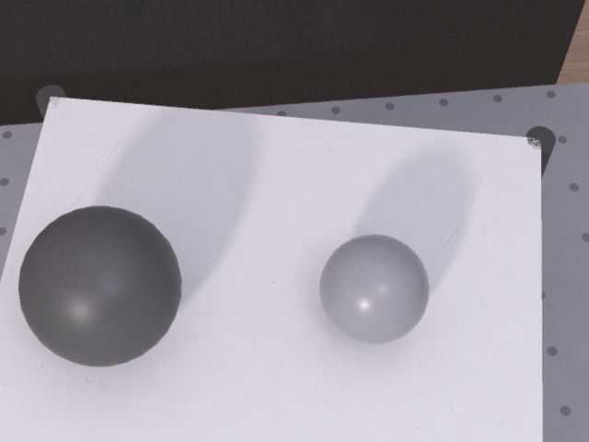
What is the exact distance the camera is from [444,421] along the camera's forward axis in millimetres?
373

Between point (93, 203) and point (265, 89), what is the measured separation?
63.0 cm

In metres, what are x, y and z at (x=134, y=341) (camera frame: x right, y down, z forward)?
(-0.054, 0.041, 0.351)

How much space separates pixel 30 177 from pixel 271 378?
13.1 centimetres

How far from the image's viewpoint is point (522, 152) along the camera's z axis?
1.402ft

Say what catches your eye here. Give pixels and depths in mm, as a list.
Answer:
- ball (99, 286): 340 mm

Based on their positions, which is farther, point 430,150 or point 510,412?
point 430,150

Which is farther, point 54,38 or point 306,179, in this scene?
point 54,38

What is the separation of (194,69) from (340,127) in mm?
582

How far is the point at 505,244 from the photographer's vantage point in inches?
16.01

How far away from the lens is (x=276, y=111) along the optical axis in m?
0.858

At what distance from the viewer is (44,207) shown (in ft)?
1.367

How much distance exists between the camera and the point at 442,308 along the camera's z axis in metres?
0.394

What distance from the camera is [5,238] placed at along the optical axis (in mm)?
803

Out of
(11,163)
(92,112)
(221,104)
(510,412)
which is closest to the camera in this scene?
(510,412)

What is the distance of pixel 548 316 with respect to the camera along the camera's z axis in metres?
0.768

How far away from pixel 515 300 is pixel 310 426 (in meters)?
0.092

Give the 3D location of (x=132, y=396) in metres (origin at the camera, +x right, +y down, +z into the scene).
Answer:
(-0.059, 0.064, 0.378)
